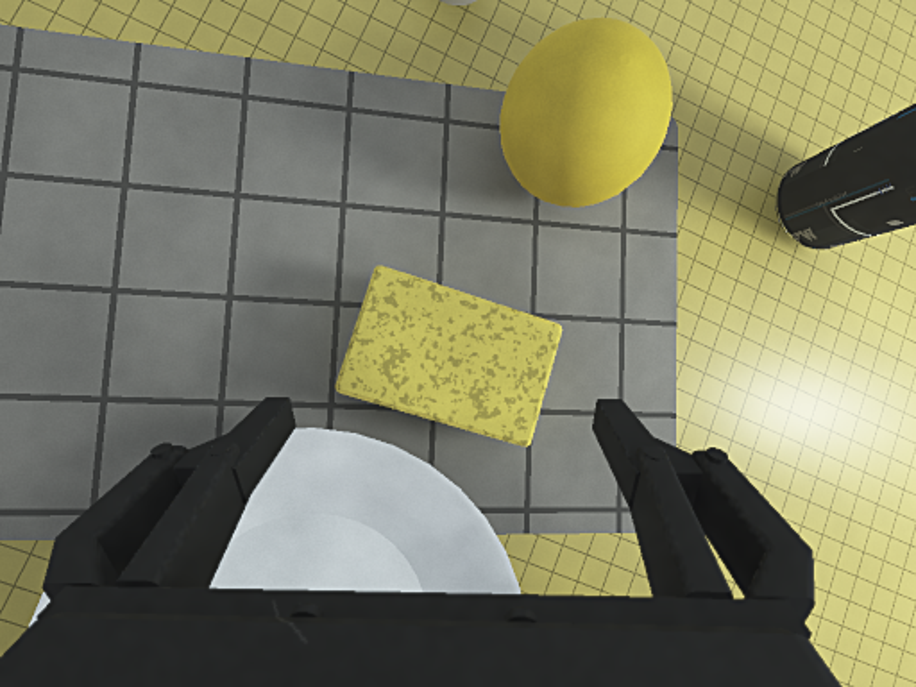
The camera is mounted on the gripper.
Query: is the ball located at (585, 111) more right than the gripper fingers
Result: Yes.
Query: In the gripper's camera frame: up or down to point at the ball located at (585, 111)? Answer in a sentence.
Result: As shown by the wrist cam, the gripper reaches the ball located at (585, 111) in aim by moving up.
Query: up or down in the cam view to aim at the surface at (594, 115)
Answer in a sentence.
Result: Seen from the hand camera, aiming at the surface at (594, 115) calls for a shift up.
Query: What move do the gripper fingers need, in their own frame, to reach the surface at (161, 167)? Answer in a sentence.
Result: To touch the surface at (161, 167), the robot must shift its gripper 139 mm left, 73 mm up and 94 mm forward.
